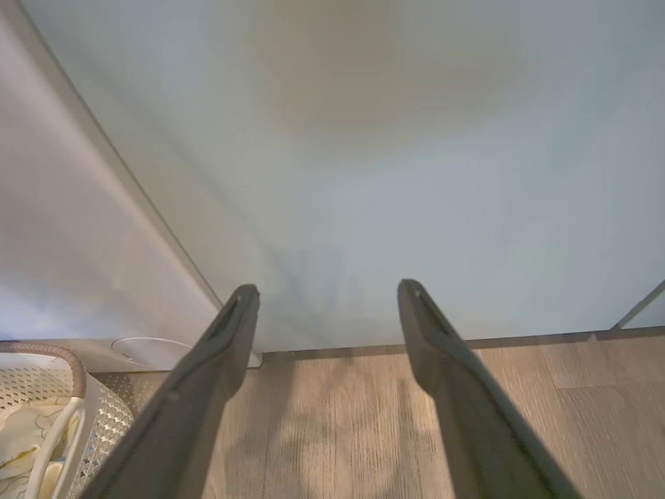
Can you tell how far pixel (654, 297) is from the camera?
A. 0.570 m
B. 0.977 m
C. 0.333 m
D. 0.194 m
C
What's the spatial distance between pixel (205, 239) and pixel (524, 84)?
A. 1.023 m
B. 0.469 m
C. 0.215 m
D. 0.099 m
C
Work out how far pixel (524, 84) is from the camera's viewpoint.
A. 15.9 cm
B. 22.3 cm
A
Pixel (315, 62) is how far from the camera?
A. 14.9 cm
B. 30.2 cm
A
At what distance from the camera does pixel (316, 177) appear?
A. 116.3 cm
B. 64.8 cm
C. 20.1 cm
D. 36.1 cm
C
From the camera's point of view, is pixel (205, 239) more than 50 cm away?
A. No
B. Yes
A
